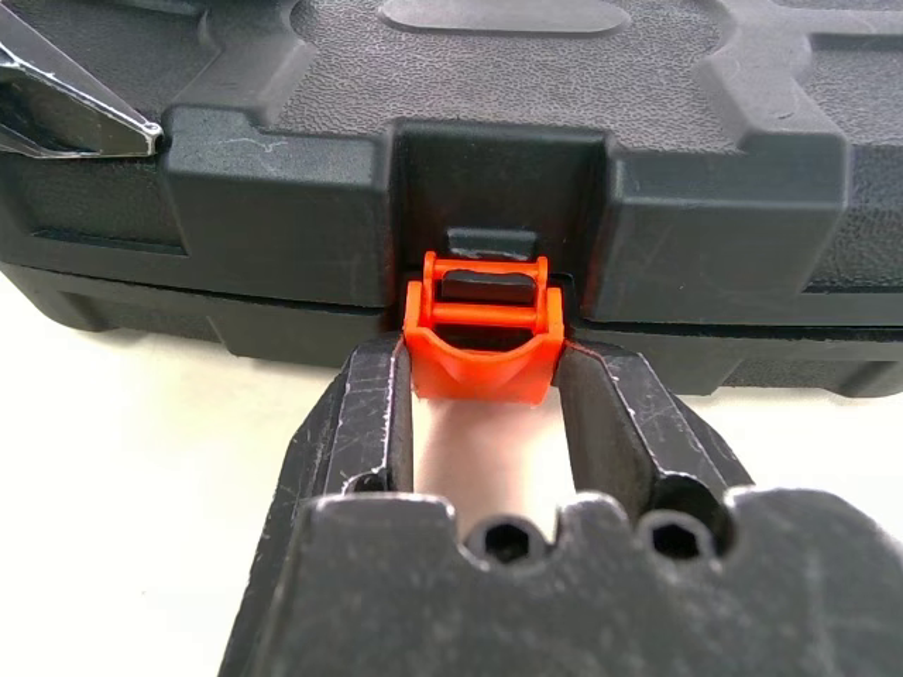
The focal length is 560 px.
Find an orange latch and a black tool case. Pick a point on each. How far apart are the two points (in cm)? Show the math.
Orange latch: at (515, 374), depth ≈ 10.3 cm
Black tool case: at (697, 154), depth ≈ 9.0 cm
Difference in the image plane ≈ 4.6 cm
Depth difference = 10.3 - 9.0 = 1.3 cm
Distance = √(difference in the image plane² + depth difference²) = √(4.6² + 1.3²) = 4.8 cm
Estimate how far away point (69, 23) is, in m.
0.12
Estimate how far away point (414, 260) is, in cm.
10.8
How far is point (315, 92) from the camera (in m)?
0.10
